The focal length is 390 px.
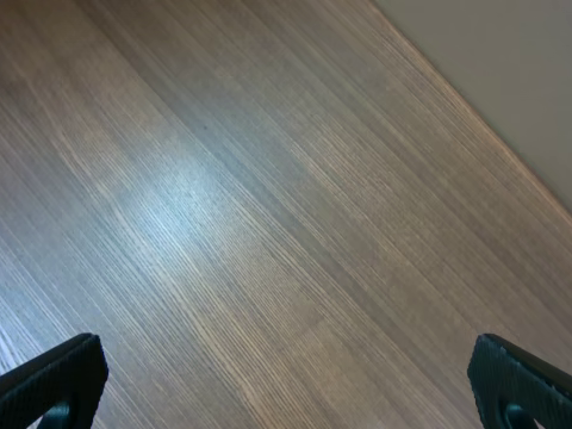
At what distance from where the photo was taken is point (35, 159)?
37.6cm

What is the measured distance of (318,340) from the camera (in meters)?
0.354

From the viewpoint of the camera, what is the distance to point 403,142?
41.9 centimetres

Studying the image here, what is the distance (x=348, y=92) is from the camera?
43.0 cm

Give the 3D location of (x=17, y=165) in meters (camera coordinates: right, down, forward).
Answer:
(-0.258, -0.048, 0.372)

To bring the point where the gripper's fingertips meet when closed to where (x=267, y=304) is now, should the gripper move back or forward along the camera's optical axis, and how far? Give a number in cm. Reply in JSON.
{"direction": "forward", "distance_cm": 26.4}

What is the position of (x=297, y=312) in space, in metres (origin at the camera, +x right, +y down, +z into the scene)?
(0.011, 0.091, 0.359)

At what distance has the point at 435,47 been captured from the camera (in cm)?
43.7

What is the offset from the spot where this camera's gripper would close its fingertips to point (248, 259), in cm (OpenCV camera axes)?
(-3.6, 0.8, 27.3)

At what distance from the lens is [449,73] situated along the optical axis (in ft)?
1.453

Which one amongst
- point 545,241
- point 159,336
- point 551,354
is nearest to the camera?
point 159,336

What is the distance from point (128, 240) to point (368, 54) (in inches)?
13.09

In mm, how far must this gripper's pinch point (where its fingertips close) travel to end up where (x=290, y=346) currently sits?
269

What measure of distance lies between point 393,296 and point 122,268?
0.840 ft

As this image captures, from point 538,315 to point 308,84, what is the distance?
0.338 metres

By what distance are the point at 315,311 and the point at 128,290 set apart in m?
0.172

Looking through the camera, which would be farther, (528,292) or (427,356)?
(528,292)

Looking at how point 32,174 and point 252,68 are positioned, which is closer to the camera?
point 32,174

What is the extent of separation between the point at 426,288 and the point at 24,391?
36.2 centimetres

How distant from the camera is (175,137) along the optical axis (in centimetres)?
39.5

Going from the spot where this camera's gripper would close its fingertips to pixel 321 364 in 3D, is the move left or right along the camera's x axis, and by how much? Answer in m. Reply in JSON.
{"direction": "right", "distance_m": 0.031}

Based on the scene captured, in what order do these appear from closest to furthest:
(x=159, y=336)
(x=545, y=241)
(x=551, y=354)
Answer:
1. (x=159, y=336)
2. (x=551, y=354)
3. (x=545, y=241)

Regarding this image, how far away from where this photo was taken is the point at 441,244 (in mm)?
391

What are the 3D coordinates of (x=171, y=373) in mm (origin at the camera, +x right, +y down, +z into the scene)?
(-99, 138, 335)

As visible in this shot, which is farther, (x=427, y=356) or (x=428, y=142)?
(x=428, y=142)

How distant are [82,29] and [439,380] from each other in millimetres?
512

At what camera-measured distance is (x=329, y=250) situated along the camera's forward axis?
37.8cm
